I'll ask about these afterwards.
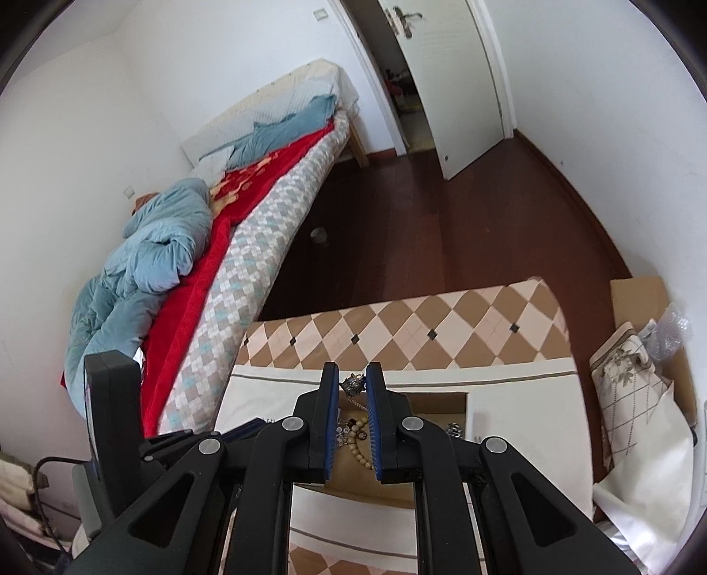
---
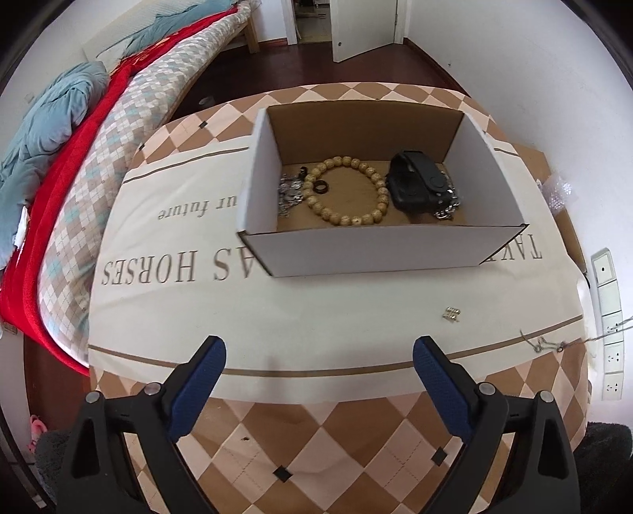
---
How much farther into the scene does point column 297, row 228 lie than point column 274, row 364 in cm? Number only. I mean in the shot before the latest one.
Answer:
42.2
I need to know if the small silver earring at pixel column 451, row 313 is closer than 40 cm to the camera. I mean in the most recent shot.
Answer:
yes
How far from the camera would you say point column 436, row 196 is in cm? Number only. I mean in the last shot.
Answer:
14.4
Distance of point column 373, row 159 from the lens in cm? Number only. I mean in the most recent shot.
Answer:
21.9
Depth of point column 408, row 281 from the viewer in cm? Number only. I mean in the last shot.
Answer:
17.7
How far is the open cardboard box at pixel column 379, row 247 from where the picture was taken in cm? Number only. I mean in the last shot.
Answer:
13.9
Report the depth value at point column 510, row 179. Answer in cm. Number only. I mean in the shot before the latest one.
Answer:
122.6
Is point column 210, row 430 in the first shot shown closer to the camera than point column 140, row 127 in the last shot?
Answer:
no
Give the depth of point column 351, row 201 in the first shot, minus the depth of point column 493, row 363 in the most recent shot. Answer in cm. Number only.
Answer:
150.4
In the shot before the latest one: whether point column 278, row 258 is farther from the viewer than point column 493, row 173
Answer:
no
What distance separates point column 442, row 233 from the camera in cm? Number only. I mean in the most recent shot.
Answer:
12.1
